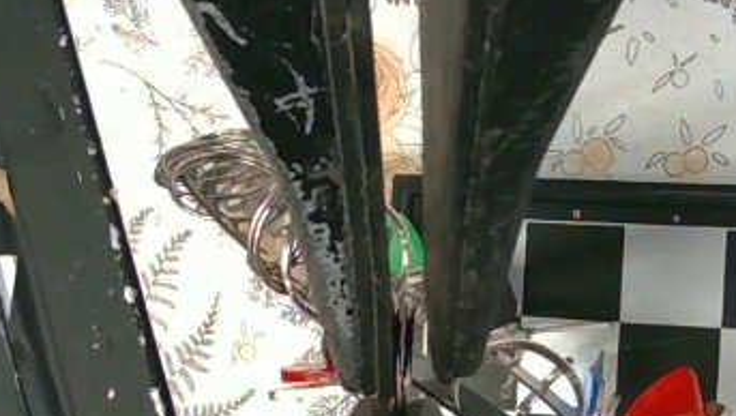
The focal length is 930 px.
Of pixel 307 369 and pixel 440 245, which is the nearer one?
pixel 440 245

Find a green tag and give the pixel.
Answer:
(404, 241)

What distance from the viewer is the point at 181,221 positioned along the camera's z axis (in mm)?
395

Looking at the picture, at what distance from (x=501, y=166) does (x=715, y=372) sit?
0.840ft

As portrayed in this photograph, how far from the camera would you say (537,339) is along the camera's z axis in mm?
337

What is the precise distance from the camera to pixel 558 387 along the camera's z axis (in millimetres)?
333

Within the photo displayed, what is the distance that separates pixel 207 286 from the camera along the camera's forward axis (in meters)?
0.390

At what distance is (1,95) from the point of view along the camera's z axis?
1.371 ft

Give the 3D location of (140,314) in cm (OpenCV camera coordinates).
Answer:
(-9.7, 4.6, 39.7)

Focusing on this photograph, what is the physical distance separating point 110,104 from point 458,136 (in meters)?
0.330

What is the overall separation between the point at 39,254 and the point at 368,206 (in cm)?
33.4

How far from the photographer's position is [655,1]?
0.359 metres

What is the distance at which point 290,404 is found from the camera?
14.89 inches

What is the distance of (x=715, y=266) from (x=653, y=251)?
0.074ft

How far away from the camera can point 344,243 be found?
10.8 centimetres

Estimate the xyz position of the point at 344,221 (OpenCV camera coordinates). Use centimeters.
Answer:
(-0.3, 0.2, 10.6)

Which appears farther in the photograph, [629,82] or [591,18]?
[629,82]

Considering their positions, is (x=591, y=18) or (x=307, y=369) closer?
(x=591, y=18)

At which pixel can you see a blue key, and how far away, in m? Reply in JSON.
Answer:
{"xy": [584, 389], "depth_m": 0.323}
